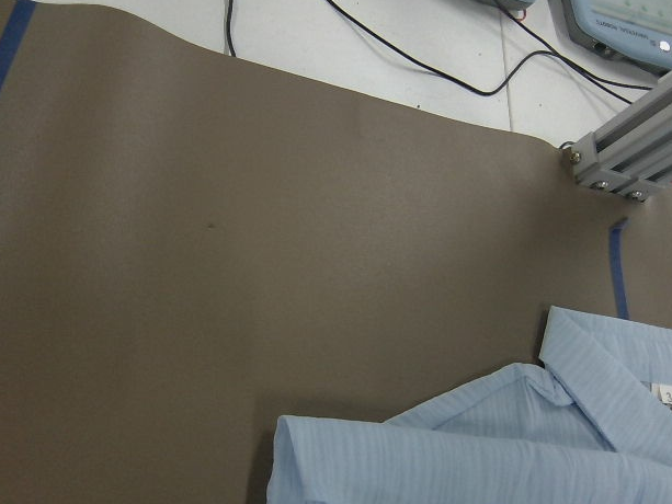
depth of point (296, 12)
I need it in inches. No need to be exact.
roughly 20 in
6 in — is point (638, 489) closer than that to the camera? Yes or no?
no
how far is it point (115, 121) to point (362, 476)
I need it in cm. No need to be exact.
roughly 23 cm
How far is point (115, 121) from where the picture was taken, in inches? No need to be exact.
roughly 11 in
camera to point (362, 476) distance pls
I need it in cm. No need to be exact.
roughly 25 cm
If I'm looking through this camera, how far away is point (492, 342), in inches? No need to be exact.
roughly 12 in
